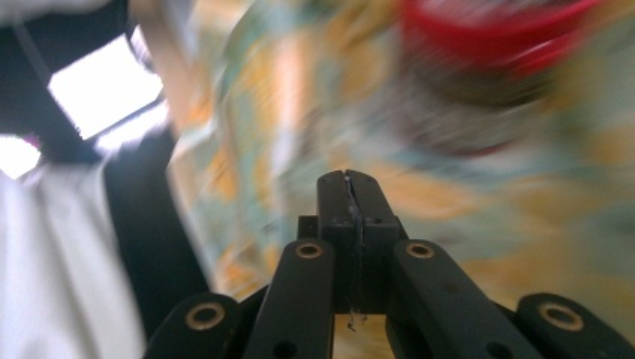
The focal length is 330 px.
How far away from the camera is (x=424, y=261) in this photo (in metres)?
0.066

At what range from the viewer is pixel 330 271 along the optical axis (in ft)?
0.206

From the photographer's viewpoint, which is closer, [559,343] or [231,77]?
[559,343]

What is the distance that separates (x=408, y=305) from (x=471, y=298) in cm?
1.1

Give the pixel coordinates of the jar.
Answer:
[494,38]

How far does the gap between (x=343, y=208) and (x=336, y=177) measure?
0.082ft

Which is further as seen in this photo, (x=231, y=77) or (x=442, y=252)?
(x=231, y=77)

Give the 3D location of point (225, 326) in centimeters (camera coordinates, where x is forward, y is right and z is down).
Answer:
(5.2, -1.5, 2.4)

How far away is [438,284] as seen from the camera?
0.059 m

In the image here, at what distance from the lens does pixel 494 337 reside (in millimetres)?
47

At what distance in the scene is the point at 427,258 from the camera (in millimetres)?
68

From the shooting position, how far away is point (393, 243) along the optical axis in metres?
0.076

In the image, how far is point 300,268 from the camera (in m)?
0.064

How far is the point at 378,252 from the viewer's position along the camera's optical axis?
76mm

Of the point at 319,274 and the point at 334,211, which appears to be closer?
the point at 319,274

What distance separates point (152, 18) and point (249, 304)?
0.270m

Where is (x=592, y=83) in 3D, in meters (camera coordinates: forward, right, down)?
(0.145, 0.123, -0.043)

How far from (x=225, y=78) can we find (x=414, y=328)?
0.184 meters
